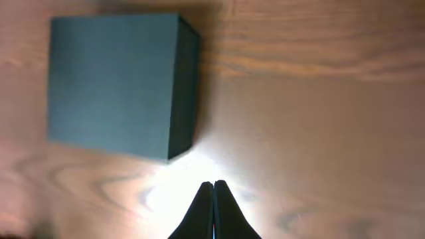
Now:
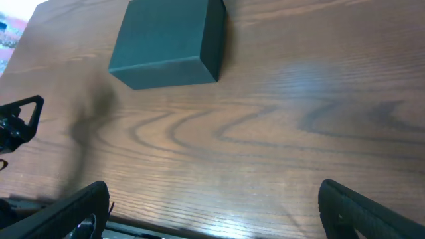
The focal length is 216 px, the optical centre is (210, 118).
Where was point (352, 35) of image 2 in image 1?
[355, 129]
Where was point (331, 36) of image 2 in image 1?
[330, 123]
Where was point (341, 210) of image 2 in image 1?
on the gripper
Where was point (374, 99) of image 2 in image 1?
[357, 214]
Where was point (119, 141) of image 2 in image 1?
[84, 195]
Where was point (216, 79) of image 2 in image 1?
[189, 149]
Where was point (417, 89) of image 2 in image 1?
[401, 214]
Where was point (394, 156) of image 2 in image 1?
out of view
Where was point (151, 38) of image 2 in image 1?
[97, 107]
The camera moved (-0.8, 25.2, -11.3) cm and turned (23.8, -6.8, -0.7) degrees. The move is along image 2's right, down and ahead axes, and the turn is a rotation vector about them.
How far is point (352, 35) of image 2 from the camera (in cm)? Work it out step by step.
In image 1: (355, 129)
Lens distortion: small
Without the rotation = (355, 129) rotated by (-23.8, 6.8, 0.7) degrees = (418, 236)
Shift in y = 236 - 35 = 201 px
Pixels from centre = 236 - 118 = 118 px
Depth = (focal length · move down - pixels from centre · move ahead) / shift = (216 · 25.2 - 118 · (-11.3)) / 201 = (5443.2 - (-1333.4)) / 201 = 6776.6 / 201 = 33.7 cm
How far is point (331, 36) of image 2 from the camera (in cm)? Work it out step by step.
In image 1: (330, 123)
Lens distortion: small
Without the rotation = (330, 123) rotated by (-23.8, 6.8, 0.7) degrees = (382, 226)
Shift in y = 226 - 36 = 190 px
Pixels from centre = 226 - 118 = 108 px
Depth = (focal length · move down - pixels from centre · move ahead) / shift = (216 · 25.2 - 108 · (-11.3)) / 190 = (5443.2 - (-1220.4)) / 190 = 6663.6 / 190 = 35.1 cm
